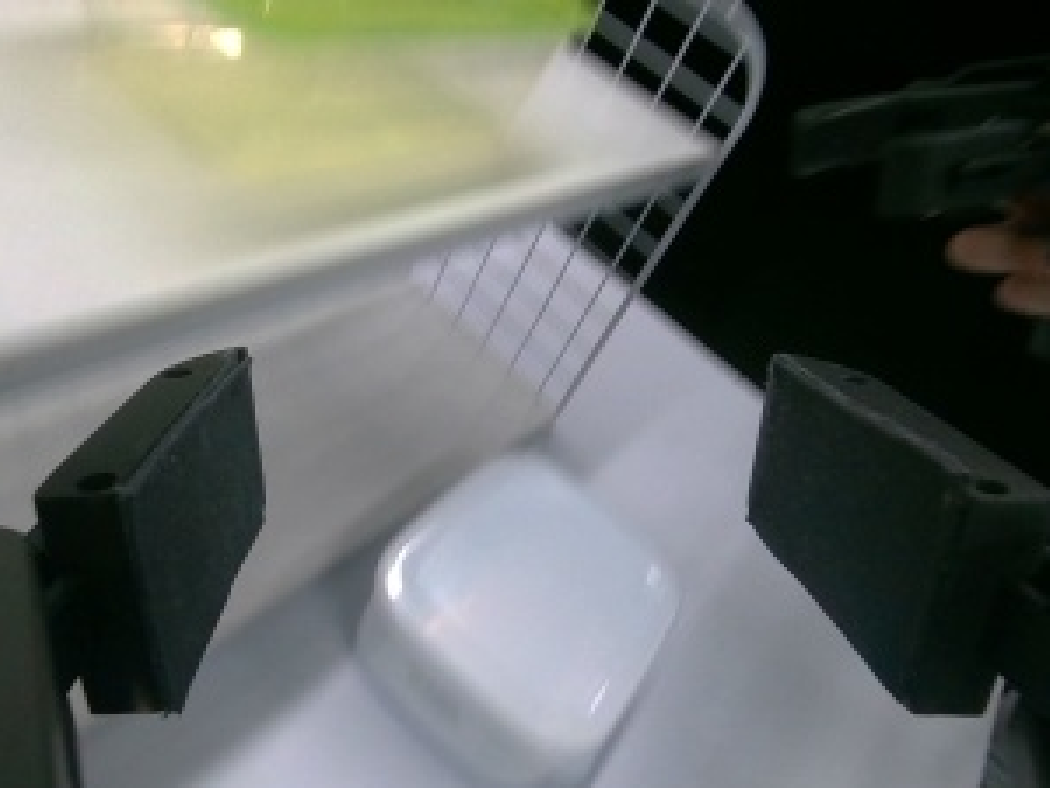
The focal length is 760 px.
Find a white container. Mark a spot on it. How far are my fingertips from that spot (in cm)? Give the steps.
Where the fingertips would meet: at (492, 387), depth ≈ 10.8 cm
White container: at (523, 604), depth ≈ 31.4 cm
Ahead = object depth - fingertip depth = 31.4 - 10.8 = 20.6 cm
Right of the fingertips ≈ 2.2 cm
Down from the fingertips ≈ 8.0 cm
Distance = √(ahead² + right² + down²) = √(20.6² + 2.2² + 8.0²) = 22.2 cm
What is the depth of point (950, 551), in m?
0.074
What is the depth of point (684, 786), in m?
0.357
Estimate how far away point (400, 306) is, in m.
0.505
